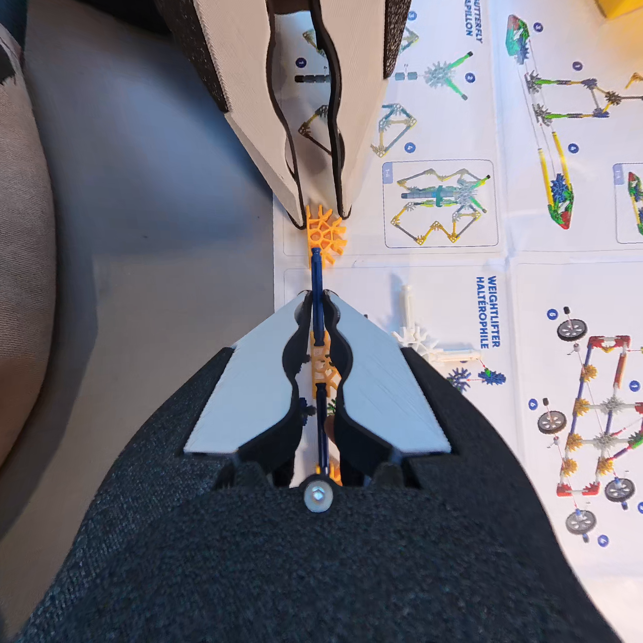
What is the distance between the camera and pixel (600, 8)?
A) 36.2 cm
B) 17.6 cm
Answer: B) 17.6 cm
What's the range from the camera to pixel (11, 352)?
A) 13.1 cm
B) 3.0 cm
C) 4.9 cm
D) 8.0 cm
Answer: A) 13.1 cm
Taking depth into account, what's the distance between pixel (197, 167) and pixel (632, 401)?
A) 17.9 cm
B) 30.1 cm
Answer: B) 30.1 cm
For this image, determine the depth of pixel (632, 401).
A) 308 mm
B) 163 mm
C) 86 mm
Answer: B) 163 mm
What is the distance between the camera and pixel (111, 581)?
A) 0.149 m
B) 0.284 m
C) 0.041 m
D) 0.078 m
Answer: C) 0.041 m
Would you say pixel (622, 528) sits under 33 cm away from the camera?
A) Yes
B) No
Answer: A) Yes
